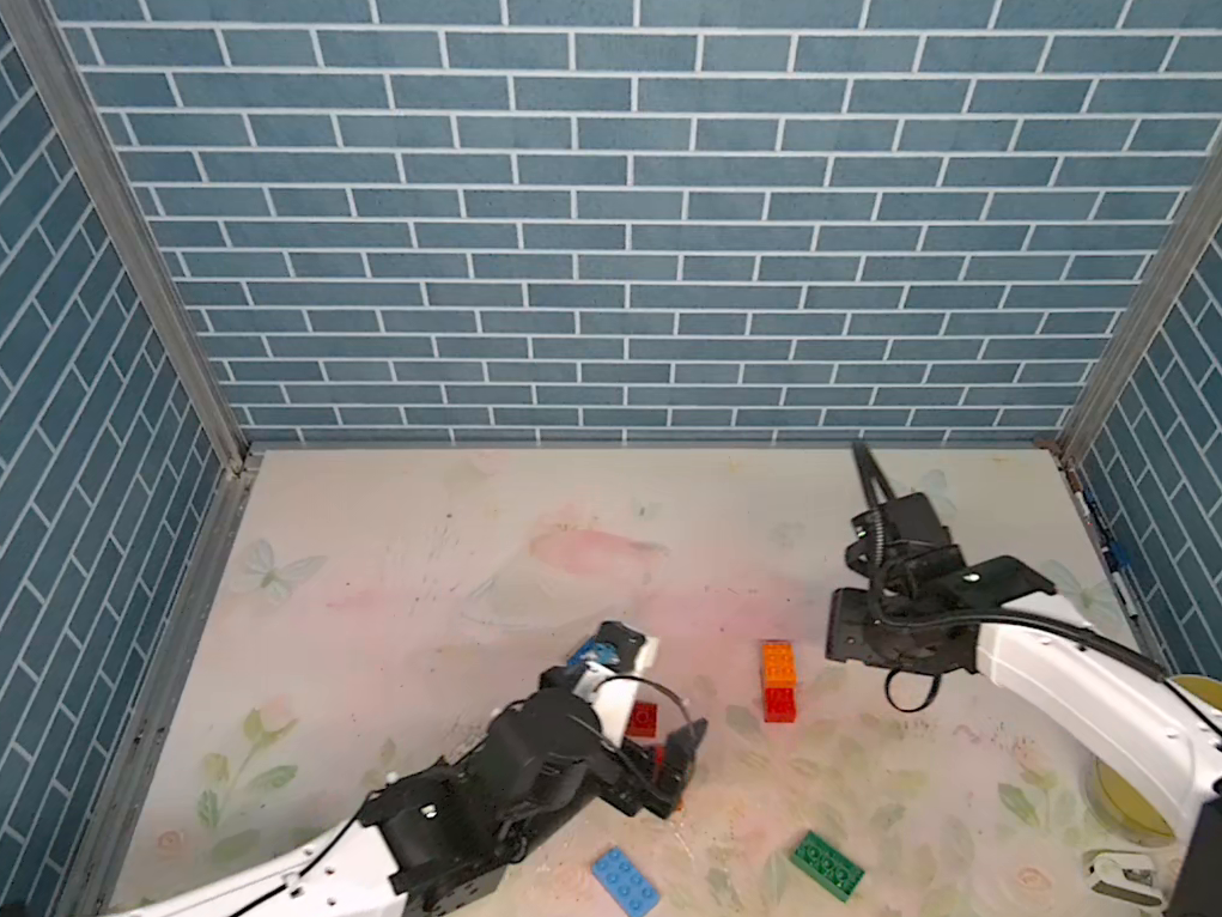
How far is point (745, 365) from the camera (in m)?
1.168
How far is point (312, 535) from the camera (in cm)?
113.4
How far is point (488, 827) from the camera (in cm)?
57.4
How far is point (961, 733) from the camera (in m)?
0.959
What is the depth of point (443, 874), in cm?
53.5
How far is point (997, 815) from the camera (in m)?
0.909
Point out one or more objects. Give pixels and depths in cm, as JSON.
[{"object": "long green lego brick", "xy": [841, 876], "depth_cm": 85.1}, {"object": "long blue lego brick", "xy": [614, 869], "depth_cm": 85.3}]
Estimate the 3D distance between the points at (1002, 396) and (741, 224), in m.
0.473
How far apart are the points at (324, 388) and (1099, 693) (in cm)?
100.1
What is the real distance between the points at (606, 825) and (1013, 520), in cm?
68.4
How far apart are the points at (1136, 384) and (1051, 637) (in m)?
0.740
